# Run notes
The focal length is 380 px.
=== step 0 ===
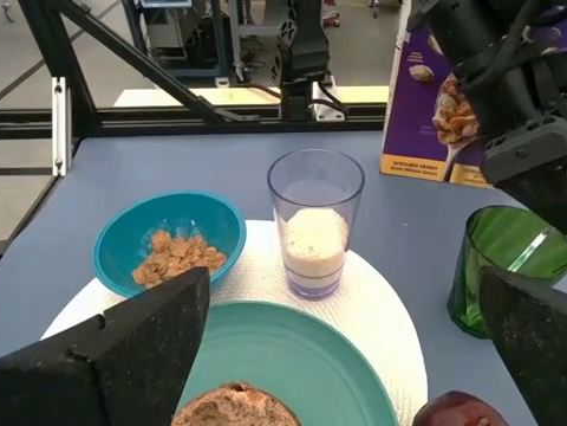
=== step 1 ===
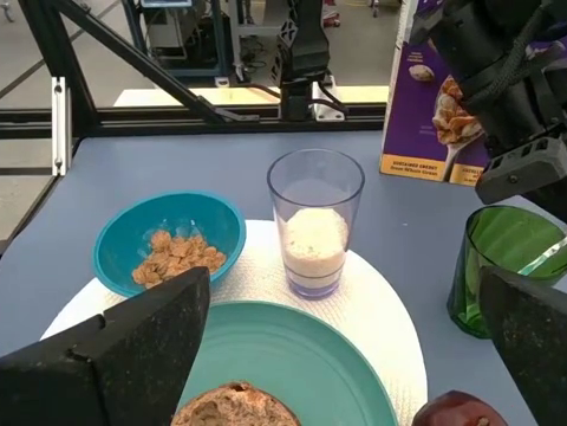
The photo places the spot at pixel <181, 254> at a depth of 432 millimeters.
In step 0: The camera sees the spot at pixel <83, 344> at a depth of 64 millimeters.
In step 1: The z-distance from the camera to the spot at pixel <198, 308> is 98 millimeters.
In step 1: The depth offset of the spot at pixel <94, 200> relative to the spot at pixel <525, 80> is 271 millimeters.
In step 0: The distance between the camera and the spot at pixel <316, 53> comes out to 584 millimeters.
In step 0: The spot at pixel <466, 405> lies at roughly 253 millimeters from the camera.
